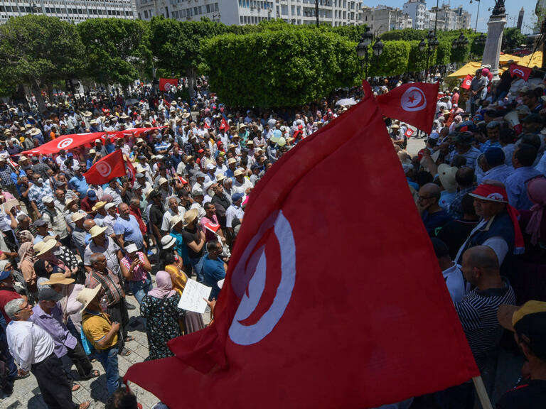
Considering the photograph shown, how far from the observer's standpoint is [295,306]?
197cm

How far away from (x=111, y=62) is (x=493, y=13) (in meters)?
34.3

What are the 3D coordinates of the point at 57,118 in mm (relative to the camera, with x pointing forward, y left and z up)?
(23898, 14370, 5766)

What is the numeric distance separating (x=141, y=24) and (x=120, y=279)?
4157cm

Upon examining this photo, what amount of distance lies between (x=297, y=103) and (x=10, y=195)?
58.8ft

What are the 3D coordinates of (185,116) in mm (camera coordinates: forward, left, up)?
(18103, 4402, 4426)

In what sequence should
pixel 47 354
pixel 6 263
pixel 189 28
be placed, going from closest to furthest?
pixel 47 354 < pixel 6 263 < pixel 189 28

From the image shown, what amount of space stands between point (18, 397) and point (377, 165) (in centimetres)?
587

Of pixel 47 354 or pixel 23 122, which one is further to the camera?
pixel 23 122

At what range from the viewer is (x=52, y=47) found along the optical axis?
3453 cm

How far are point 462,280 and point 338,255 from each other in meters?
2.01

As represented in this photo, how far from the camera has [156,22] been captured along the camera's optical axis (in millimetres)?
40047

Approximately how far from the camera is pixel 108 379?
15.4ft

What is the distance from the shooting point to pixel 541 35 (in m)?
21.0

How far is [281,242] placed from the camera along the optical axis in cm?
216

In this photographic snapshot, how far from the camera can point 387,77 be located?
40.0 m

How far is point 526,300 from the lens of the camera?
11.4 ft

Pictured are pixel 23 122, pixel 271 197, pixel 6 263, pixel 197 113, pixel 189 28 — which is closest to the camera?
pixel 271 197

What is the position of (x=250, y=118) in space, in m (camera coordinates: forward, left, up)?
(19.24, 1.20, 4.53)

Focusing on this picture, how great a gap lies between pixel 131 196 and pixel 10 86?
36.5 m

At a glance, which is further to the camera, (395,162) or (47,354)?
(47,354)

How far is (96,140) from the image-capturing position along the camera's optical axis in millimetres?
12521

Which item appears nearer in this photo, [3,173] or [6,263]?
[6,263]
